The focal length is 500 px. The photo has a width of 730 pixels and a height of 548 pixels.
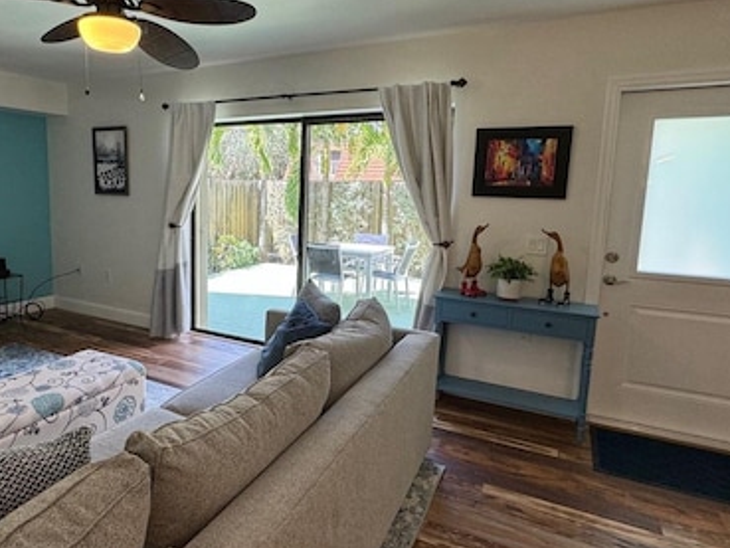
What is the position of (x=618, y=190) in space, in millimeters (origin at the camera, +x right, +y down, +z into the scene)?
(1370, -481, 3166)

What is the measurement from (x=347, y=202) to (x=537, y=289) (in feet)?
4.72

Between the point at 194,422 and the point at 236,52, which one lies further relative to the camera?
the point at 236,52

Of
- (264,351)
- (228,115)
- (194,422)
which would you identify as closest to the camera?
(194,422)

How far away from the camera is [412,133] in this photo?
3370 mm

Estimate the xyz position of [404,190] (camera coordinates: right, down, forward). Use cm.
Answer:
(23, -60, 369)

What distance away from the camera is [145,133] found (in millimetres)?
4223

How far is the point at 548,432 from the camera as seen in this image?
312cm

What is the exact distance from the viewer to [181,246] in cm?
416

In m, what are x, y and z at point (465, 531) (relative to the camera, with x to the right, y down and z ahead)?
(0.37, 1.03, 2.18)

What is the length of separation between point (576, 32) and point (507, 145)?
0.69m

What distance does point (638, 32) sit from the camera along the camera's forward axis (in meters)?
2.98

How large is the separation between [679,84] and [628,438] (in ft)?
6.32

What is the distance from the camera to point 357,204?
3.86 meters

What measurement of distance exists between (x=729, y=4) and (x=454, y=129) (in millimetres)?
1382

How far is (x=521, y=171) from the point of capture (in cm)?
326

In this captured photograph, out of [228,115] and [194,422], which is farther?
[228,115]

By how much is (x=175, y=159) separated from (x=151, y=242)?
0.87 metres

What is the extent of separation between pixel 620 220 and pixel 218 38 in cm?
270

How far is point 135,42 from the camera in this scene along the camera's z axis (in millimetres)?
1963

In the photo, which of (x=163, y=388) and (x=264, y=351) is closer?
(x=264, y=351)

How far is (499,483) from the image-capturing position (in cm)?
254

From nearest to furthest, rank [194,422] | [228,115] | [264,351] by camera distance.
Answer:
[194,422] → [264,351] → [228,115]
